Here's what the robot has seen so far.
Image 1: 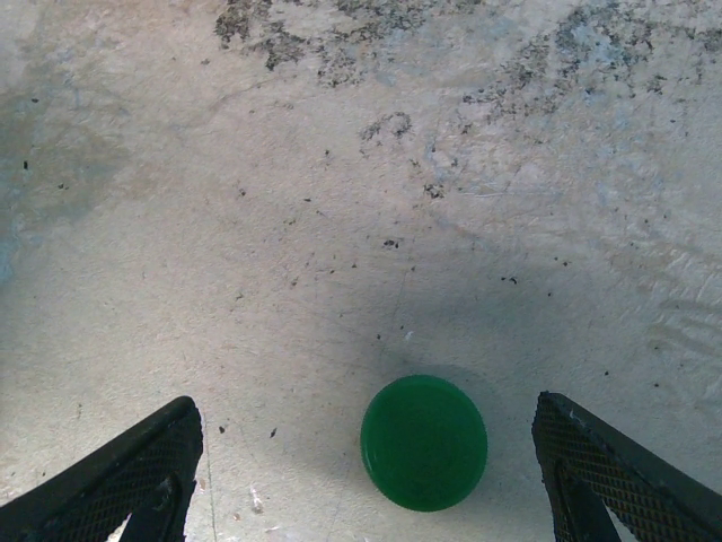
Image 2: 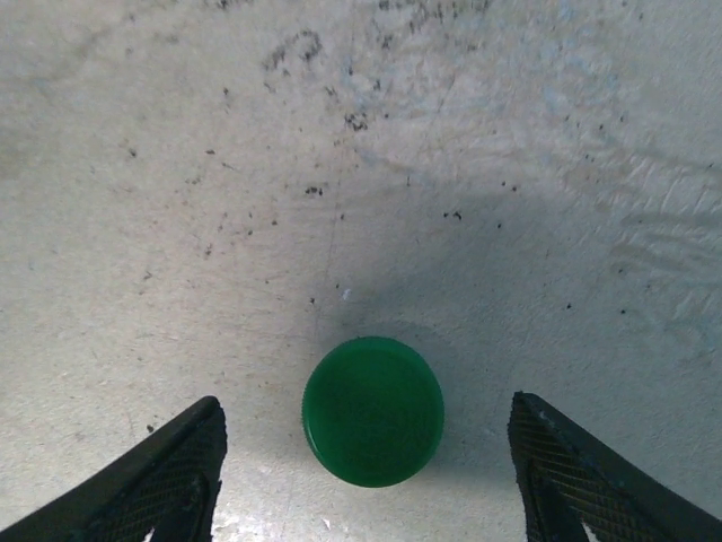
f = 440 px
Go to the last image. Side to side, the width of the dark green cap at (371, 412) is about 4 centimeters.
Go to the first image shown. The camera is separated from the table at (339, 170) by 17 centimeters.
